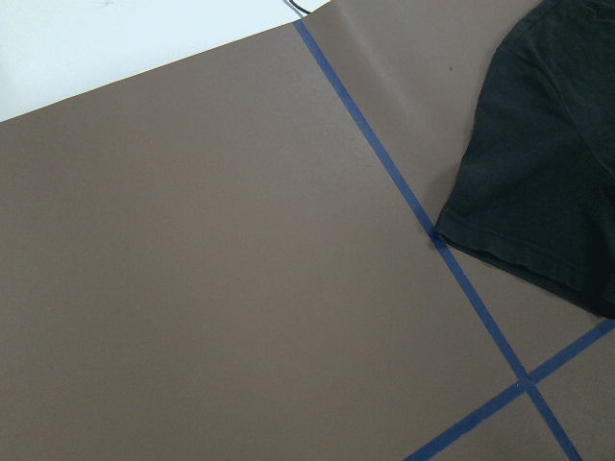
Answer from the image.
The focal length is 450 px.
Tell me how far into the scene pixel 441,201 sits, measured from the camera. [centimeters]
around 41.3 centimeters

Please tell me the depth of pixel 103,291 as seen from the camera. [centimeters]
around 35.0 centimeters

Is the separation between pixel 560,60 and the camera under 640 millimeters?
yes

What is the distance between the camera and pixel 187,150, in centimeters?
around 39.7 centimeters

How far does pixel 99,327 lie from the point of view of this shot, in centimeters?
around 34.1 centimeters

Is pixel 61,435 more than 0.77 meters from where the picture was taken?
no

